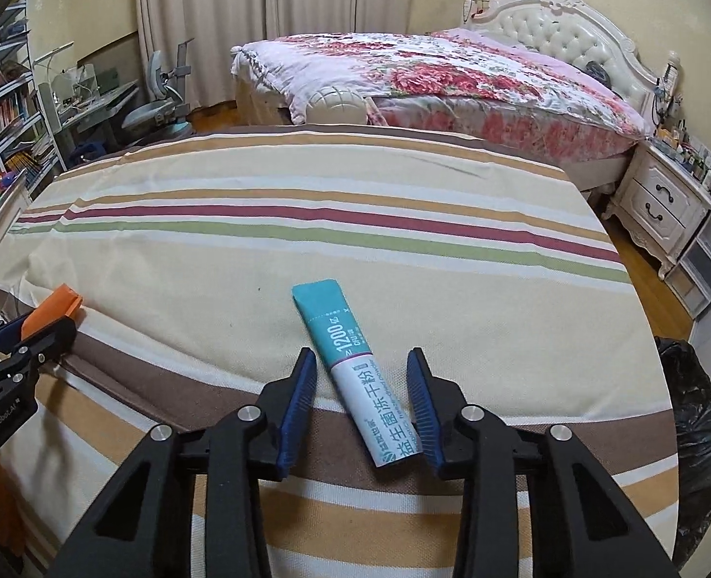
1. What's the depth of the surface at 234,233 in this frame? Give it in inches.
7.1 inches
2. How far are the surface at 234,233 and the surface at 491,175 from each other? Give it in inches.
8.1 inches
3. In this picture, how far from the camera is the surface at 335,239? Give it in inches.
6.9 inches
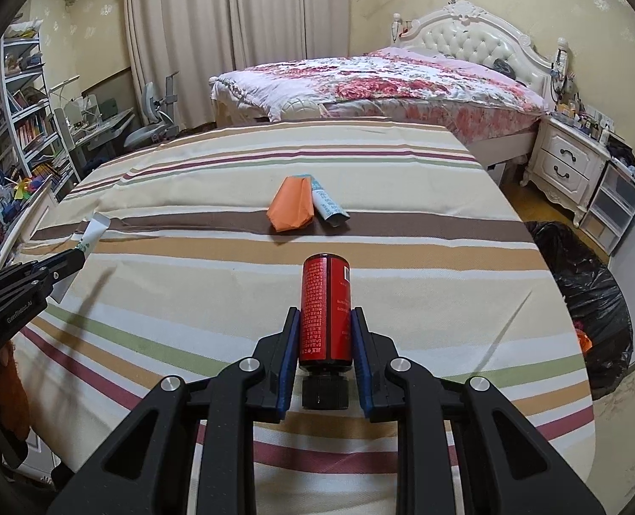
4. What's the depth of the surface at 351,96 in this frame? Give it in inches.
23.0 inches
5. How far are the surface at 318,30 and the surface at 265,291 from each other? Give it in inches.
128.3 inches
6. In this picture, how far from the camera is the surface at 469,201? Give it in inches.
8.5 inches
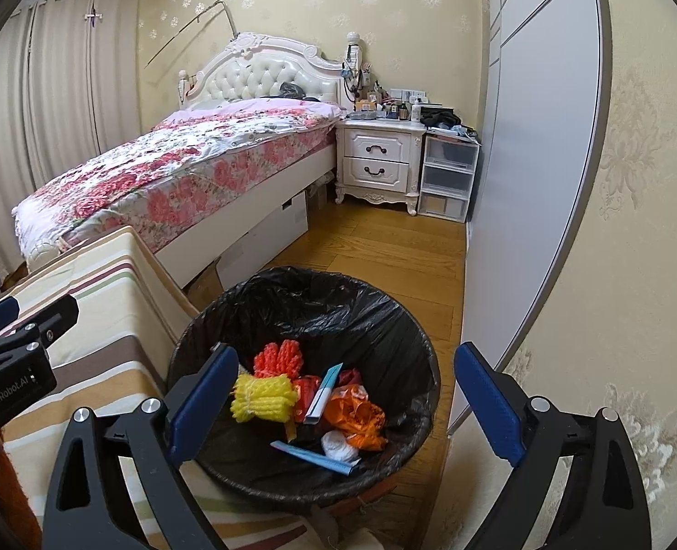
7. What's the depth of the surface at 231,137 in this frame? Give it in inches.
35.6 inches
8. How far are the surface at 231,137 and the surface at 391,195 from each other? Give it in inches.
41.9 inches
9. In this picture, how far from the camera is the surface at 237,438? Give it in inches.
9.4 inches
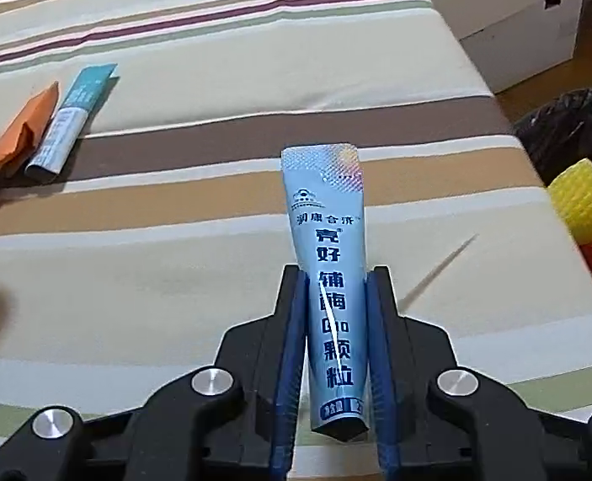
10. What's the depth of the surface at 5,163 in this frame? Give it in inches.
8.4 inches
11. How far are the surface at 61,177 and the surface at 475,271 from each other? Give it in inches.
7.1 inches
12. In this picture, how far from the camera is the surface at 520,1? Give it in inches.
41.5 inches
